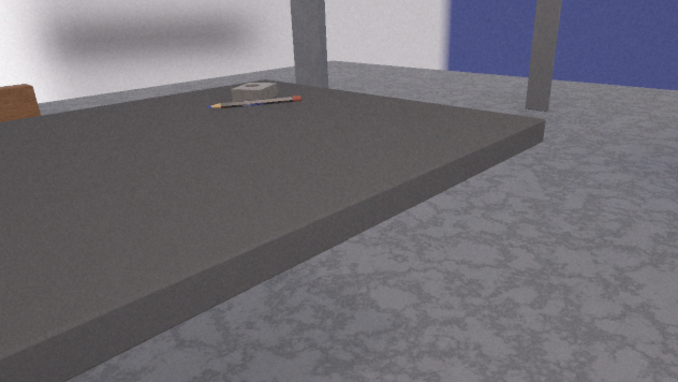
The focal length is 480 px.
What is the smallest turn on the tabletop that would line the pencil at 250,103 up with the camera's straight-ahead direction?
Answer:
72 degrees
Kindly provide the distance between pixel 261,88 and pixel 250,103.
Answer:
4 centimeters
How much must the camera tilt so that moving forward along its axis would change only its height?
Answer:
69 degrees
